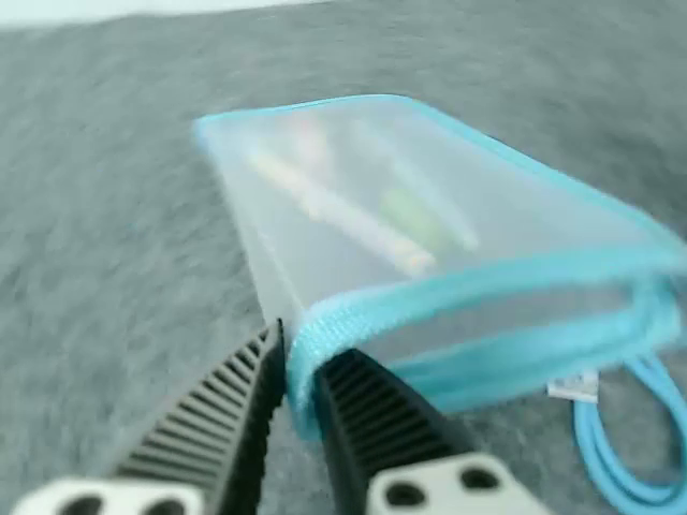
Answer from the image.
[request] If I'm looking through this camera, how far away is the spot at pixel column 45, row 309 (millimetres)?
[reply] Somewhere near 221 millimetres.
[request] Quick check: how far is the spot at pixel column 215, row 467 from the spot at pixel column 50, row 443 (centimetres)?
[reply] It comes to 15 centimetres.
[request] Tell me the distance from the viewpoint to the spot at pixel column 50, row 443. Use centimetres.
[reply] About 19 centimetres from the camera.
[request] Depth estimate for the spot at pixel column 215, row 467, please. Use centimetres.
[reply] Approximately 8 centimetres.
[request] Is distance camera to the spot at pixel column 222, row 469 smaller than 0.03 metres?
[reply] No
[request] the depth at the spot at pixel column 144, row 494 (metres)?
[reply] That's 0.07 metres.
